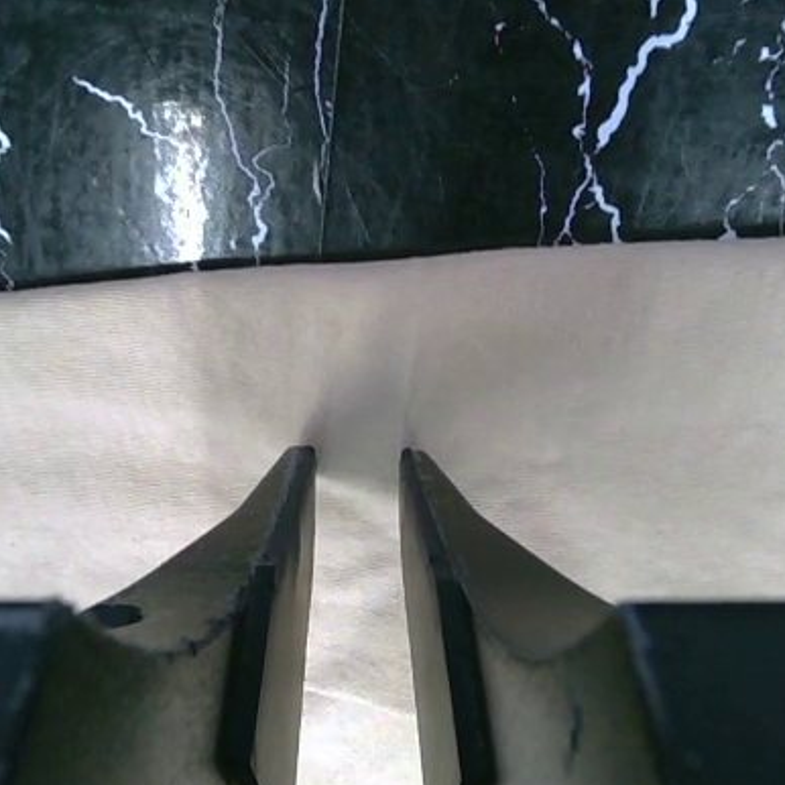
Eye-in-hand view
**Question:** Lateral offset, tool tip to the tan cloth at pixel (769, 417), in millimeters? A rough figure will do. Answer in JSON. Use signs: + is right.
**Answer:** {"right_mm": 75}

